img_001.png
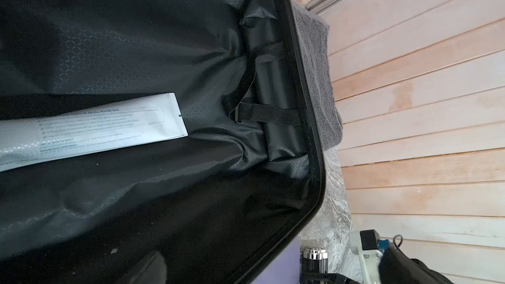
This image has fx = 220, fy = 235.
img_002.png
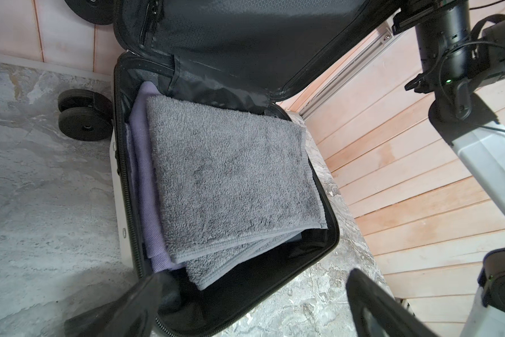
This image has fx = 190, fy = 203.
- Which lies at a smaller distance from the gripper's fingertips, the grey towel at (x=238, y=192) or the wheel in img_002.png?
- The grey towel
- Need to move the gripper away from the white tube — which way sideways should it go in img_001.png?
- Right
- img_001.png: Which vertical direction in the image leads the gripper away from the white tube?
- Down
